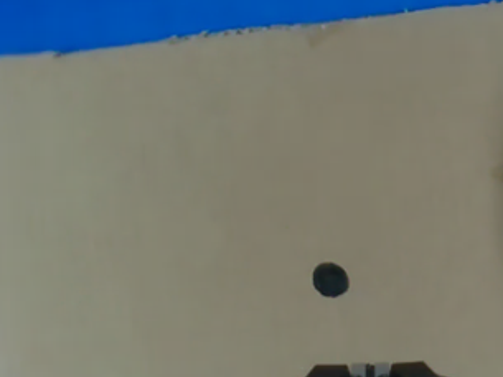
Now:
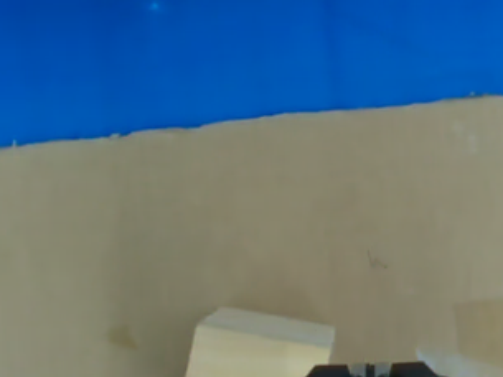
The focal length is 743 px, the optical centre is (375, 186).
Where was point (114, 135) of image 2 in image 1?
[492, 1]
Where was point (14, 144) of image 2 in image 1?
[405, 10]
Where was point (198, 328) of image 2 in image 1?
out of view
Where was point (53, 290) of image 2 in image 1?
[442, 135]
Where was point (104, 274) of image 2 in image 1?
[485, 121]
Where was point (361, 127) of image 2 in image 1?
out of view
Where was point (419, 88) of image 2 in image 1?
out of view
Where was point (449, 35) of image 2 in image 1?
out of view
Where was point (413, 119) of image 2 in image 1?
out of view
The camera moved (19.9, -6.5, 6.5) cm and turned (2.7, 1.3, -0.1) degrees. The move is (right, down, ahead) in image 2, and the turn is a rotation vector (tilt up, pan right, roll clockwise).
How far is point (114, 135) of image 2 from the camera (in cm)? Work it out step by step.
In image 1: (492, 1)
Lens distortion: small
With the camera's turn undone = (492, 1) rotated by (-2.7, -1.3, 0.1) degrees = (474, 39)
Parallax in x = 474 − 114 = 360 px
Pixels from centre = 474 − 375 = 99 px
Depth = (focal length × move right − pixels from centre × move ahead) ÷ parallax = (743 × 19.9 − 99 × 6.5) ÷ 360 = (14785.7 − 643.5) ÷ 360 = 14142.2 ÷ 360 = 39.3 cm
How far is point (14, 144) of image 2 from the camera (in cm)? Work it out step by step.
In image 1: (405, 10)
Lens distortion: small
With the camera's turn undone = (405, 10) rotated by (-2.7, -1.3, 0.1) degrees = (388, 47)
Parallax in x = 388 − 14 = 374 px
Pixels from centre = 388 − 375 = 13 px
Depth = (focal length × move right − pixels from centre × move ahead) ÷ parallax = (743 × 19.9 − 13 × 6.5) ÷ 374 = (14785.7 − 84.5) ÷ 374 = 14701.2 ÷ 374 = 39.3 cm
